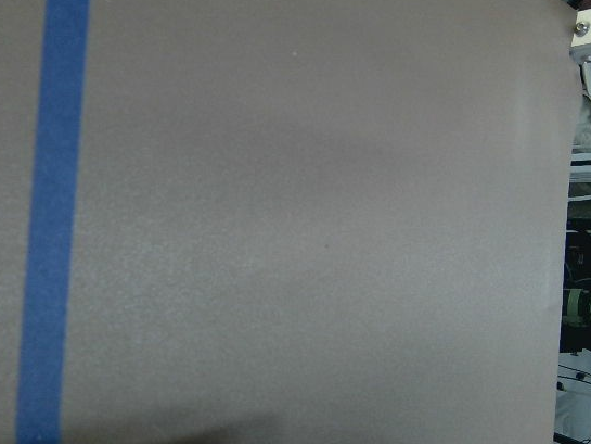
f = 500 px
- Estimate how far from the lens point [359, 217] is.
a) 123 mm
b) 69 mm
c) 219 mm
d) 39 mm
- c)
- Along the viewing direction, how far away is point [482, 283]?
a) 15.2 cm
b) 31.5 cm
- b)
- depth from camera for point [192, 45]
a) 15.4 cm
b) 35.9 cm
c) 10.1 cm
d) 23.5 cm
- a)
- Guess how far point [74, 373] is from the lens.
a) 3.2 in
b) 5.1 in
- b)
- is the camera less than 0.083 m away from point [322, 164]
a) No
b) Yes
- a)
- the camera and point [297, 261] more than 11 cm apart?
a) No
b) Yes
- b)
